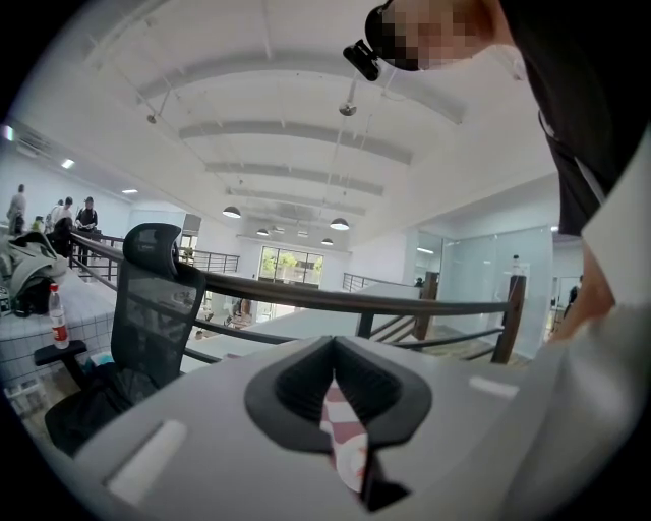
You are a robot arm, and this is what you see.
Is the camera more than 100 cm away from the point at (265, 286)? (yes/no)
No
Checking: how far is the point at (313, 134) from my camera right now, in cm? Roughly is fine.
It's about 248 cm away.
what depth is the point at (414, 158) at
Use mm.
Looks like 2694 mm.
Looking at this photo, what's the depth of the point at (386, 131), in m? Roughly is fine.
The depth is 2.26 m.
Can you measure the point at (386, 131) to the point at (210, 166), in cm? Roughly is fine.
Just about 452 cm.
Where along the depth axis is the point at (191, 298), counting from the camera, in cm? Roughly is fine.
It's 37 cm away.
